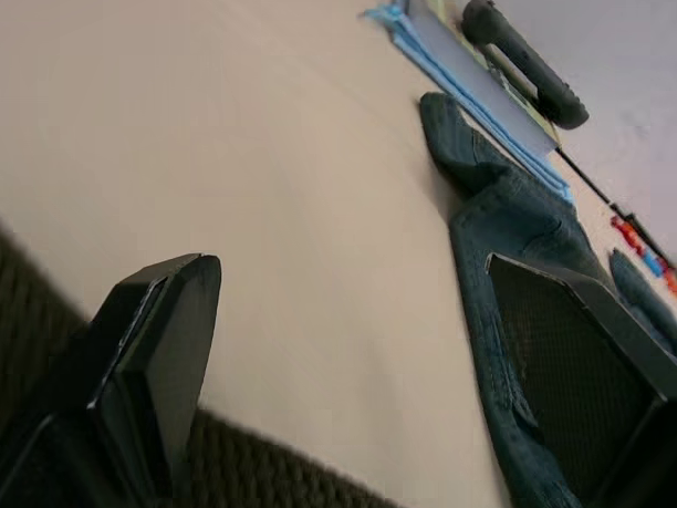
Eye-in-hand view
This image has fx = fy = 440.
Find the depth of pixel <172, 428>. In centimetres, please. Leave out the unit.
6.7
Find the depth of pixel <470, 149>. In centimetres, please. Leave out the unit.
38.2
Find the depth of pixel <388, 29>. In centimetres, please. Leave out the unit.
45.0
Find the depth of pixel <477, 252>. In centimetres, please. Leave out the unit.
28.2
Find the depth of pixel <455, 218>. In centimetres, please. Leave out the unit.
29.3
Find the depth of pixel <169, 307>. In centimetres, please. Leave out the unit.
6.7
